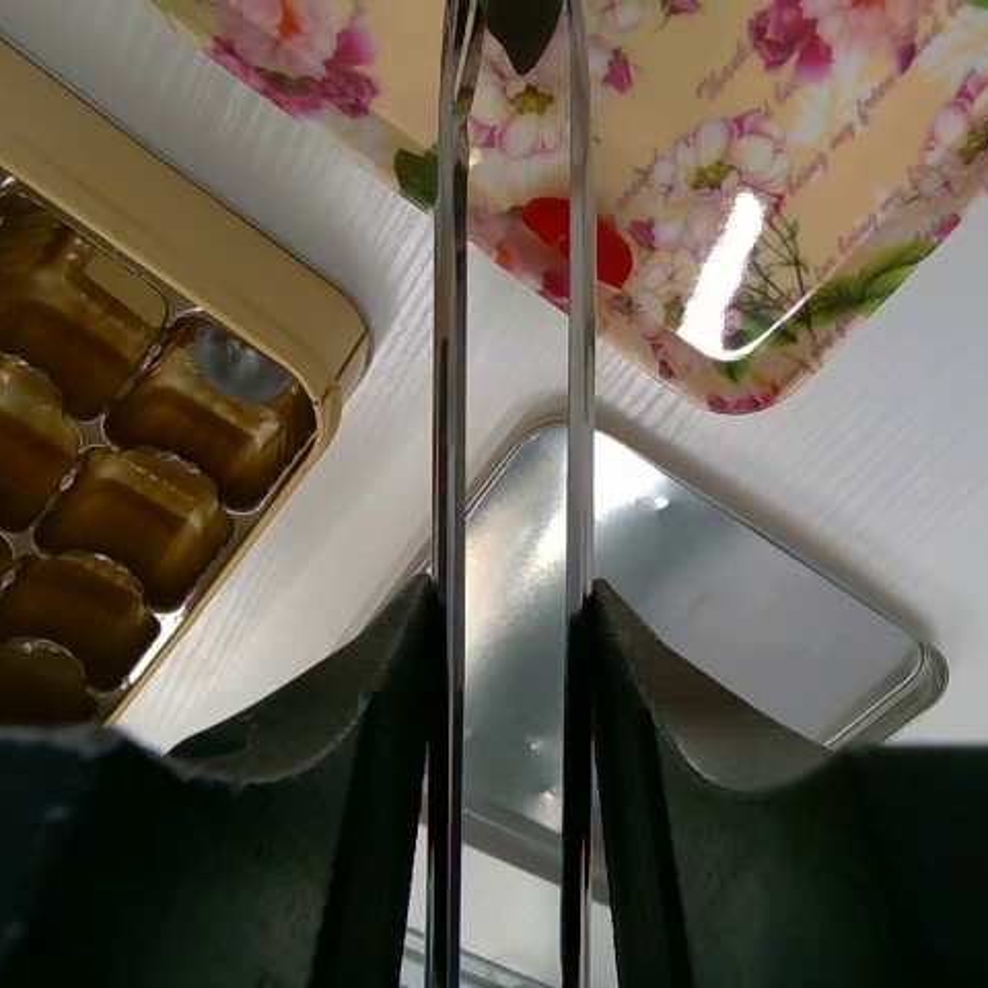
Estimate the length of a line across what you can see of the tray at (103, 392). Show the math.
True span ≈ 16.7 cm
Edge pixels: (116, 128), (116, 715)
Span in pixels = 715 − 128 = 587 px
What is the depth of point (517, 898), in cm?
37.3
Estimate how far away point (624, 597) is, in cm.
28.4
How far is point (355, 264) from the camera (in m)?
0.230
